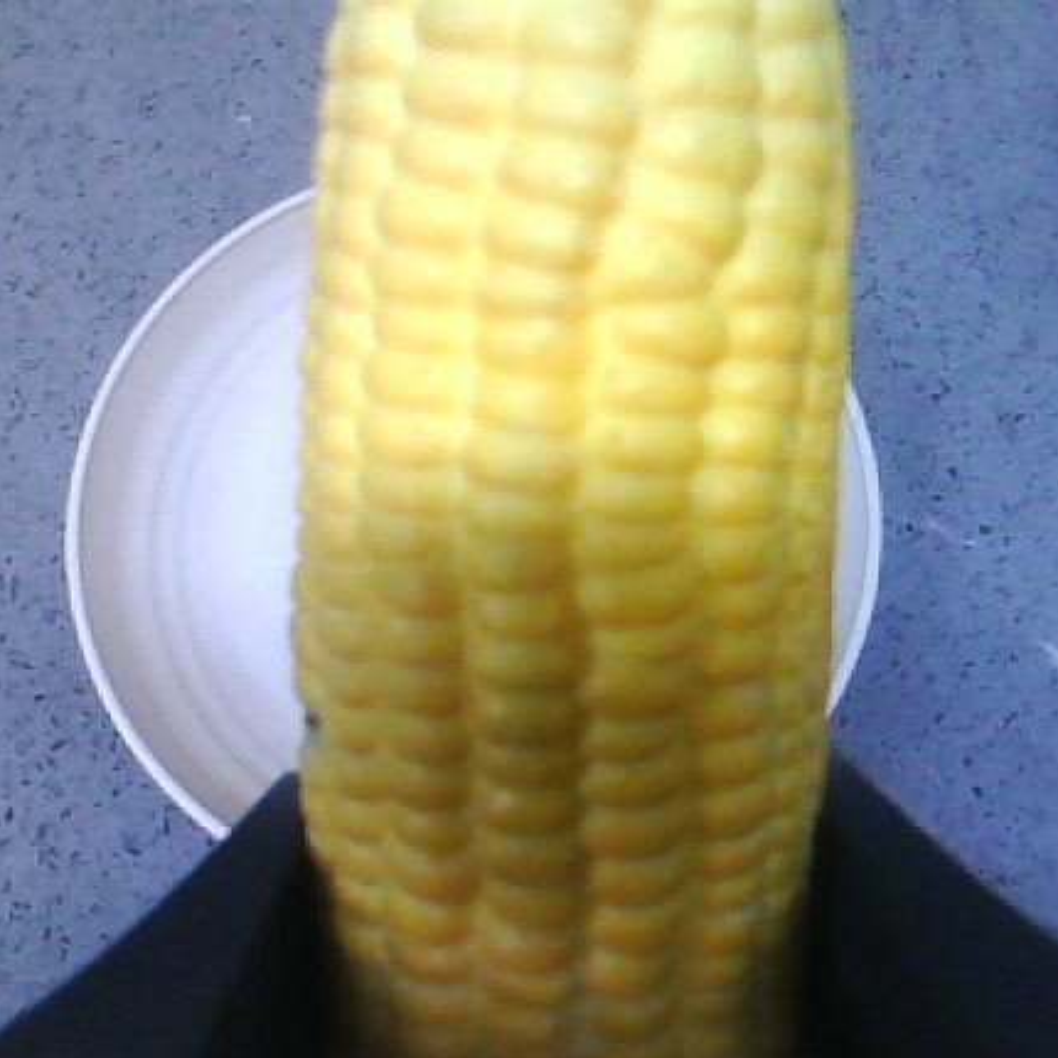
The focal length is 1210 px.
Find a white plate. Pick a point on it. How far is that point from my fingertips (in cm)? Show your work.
Where the fingertips would meet: at (559, 841), depth ≈ 12.0 cm
White plate: at (180, 540), depth ≈ 29.8 cm
Forward = object depth - fingertip depth = 29.8 - 12.0 = 17.8 cm
Right of the fingertips ≈ -9.2 cm
Down from the fingertips ≈ -3.0 cm
Total distance = √(forward² + right² + down²) = √(17.8² + (-9.2)² + (-3.0)²) = 20.3 cm
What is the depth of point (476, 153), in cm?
8.1
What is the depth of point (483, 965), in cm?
9.3
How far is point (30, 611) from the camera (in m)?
0.304
